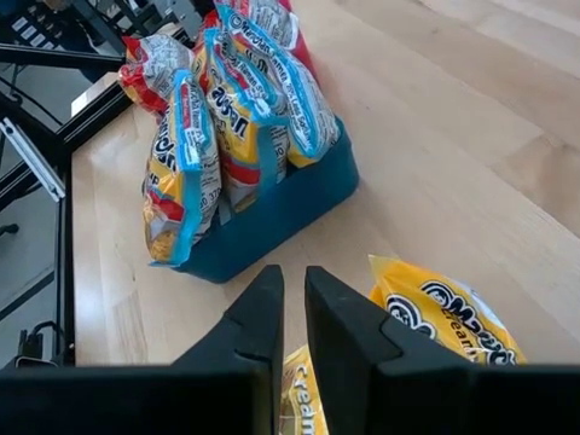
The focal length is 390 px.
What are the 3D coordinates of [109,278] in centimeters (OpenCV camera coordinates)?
(-21.1, 7.1, 44.2)

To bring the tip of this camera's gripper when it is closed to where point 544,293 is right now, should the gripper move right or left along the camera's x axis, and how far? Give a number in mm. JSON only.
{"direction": "right", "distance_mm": 150}

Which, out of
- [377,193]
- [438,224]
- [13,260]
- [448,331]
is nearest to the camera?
[448,331]

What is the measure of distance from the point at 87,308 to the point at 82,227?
14.0 cm

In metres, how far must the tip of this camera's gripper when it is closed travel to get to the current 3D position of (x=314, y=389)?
0.104

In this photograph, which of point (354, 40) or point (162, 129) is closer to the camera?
point (162, 129)

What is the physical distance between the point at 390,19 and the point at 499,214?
27.8 cm

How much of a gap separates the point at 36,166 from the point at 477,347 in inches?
25.78

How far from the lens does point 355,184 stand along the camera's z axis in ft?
1.120

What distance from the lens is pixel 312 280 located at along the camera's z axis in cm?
9.7

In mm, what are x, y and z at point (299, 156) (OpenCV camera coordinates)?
(6, -42, 272)

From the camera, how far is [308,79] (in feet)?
0.885

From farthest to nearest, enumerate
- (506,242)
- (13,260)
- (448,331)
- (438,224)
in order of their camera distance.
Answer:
(13,260) > (438,224) > (506,242) > (448,331)

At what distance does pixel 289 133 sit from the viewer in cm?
26.6

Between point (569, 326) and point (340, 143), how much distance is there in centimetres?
18.0

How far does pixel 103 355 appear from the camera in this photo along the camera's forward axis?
383mm

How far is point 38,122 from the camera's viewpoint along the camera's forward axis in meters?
0.616

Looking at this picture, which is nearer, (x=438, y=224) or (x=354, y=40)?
(x=438, y=224)

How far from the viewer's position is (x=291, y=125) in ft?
0.845

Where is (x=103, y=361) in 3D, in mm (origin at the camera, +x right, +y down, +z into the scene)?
(-187, 145, 379)

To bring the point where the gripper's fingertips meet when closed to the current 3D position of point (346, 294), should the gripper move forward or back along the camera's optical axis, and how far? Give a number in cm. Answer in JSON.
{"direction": "back", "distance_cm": 2.5}

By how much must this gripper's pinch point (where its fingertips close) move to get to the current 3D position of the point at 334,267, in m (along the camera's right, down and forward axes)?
(0.032, 0.022, 0.209)

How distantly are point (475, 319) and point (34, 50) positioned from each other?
0.654 meters

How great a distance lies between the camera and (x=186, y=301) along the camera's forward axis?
370 millimetres

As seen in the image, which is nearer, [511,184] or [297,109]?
[297,109]

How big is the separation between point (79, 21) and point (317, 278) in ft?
7.565

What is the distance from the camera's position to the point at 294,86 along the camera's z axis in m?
0.260
